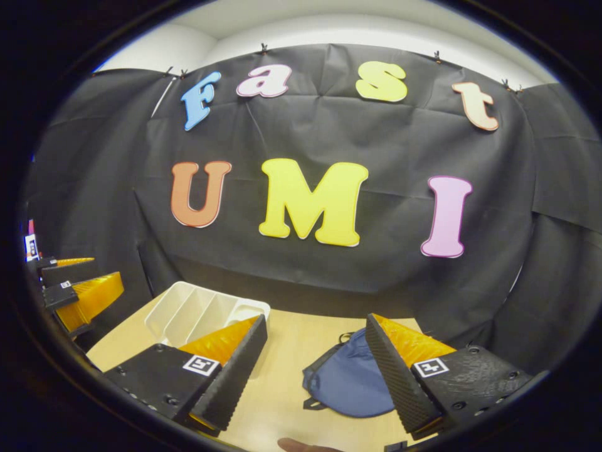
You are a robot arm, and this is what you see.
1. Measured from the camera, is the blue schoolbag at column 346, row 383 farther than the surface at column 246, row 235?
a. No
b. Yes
a
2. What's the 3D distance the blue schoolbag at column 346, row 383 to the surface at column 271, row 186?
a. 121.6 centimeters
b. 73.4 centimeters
b
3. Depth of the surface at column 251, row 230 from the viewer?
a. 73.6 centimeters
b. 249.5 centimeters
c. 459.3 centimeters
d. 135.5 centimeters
a
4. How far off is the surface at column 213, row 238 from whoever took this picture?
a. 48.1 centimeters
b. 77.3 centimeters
b
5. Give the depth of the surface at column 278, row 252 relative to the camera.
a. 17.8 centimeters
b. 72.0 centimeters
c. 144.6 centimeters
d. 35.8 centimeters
b
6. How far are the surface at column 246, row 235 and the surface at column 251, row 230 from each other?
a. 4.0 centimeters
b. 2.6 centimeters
b
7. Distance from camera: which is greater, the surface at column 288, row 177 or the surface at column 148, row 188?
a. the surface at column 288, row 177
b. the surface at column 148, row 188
b
